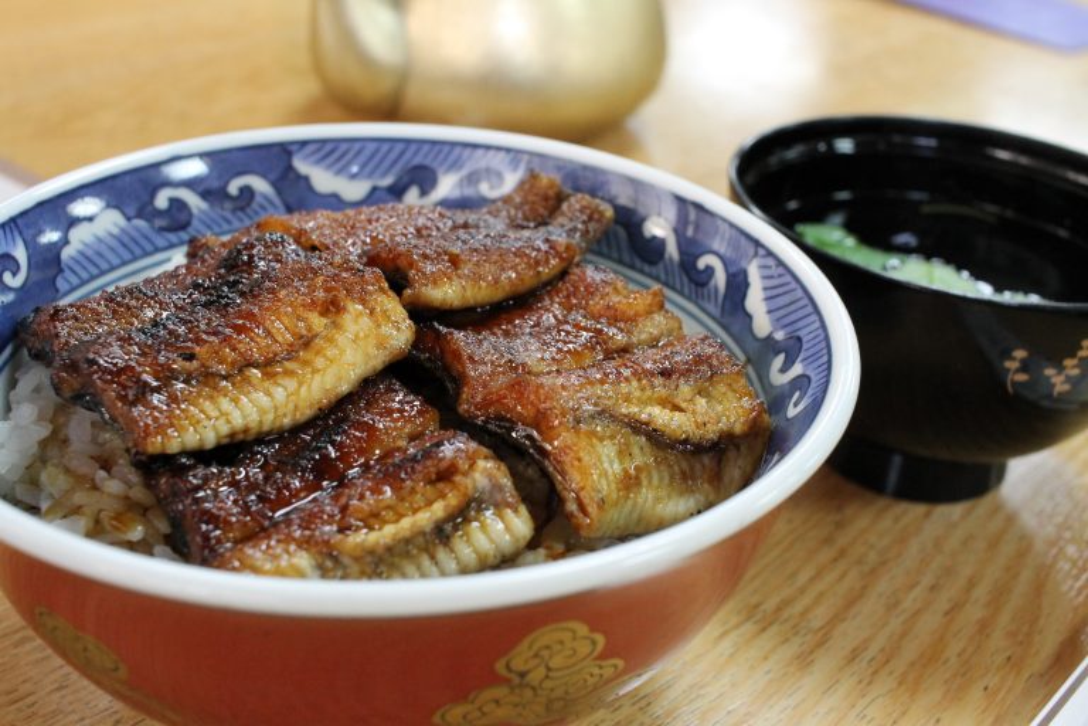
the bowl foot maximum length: 1.9 inches
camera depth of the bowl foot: 17.8 inches
